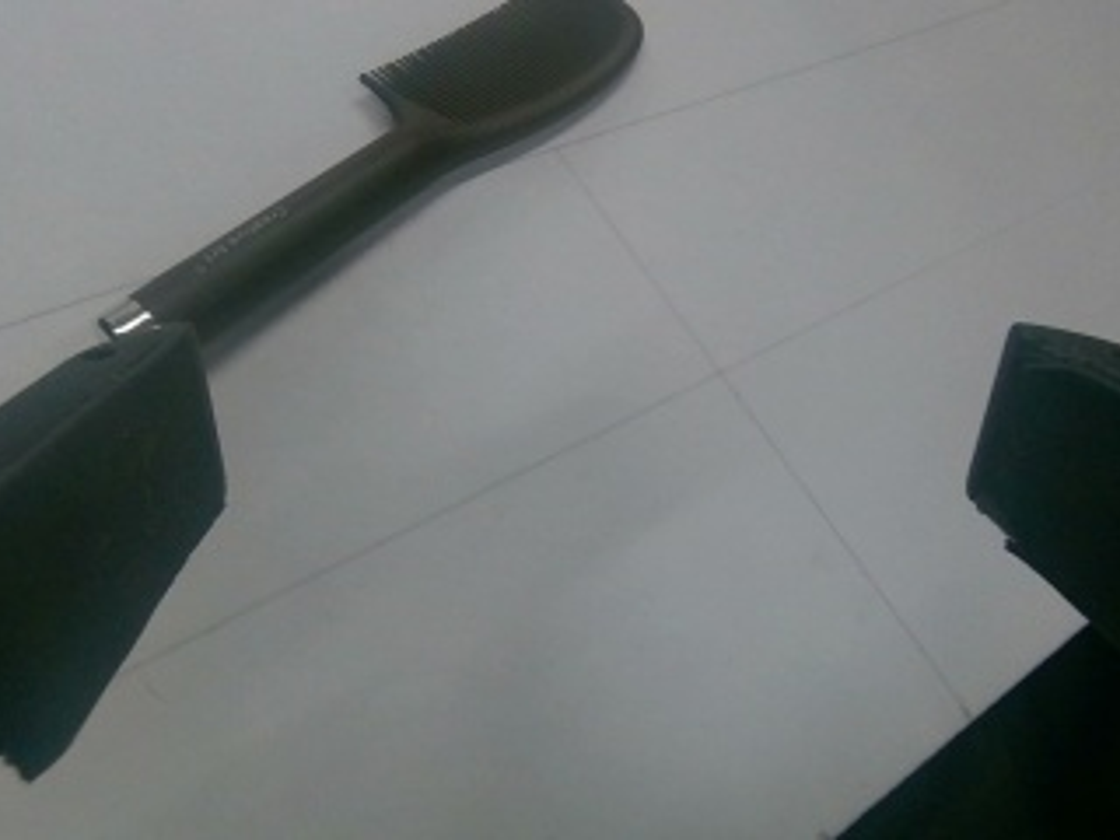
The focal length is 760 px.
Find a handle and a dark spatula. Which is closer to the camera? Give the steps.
Handle: at (260, 264), depth ≈ 19.2 cm
Dark spatula: at (498, 78), depth ≈ 24.6 cm
Comparison: 19.2 < 24.6
Answer: handle
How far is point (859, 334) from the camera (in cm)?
23.4
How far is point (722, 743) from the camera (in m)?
0.17
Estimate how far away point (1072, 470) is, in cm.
7.5
